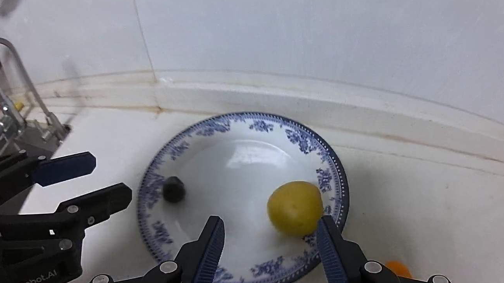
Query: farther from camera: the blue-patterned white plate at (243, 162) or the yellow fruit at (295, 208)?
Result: the blue-patterned white plate
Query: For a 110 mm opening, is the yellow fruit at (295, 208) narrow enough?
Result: yep
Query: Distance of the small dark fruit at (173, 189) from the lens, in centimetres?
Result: ~23 cm
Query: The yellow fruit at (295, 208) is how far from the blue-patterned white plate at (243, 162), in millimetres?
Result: ~103 mm
